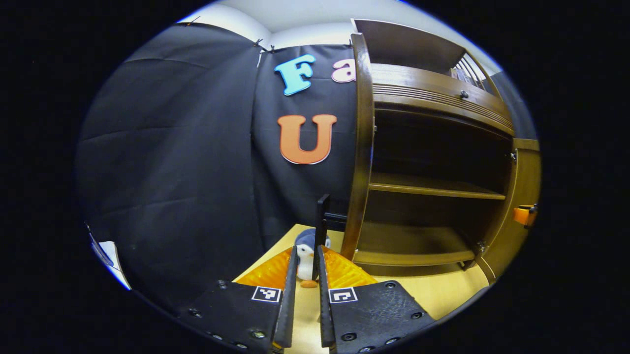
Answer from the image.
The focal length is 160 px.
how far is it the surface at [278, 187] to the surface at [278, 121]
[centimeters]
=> ~43.2 centimeters
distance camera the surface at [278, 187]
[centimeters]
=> ~91.1 centimeters
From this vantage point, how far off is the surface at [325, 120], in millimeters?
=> ~790 millimeters
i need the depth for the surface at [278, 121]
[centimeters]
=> ~82.0 centimeters
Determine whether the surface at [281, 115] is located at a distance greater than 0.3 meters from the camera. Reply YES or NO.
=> YES
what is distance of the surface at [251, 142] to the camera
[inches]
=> ~32.6 inches
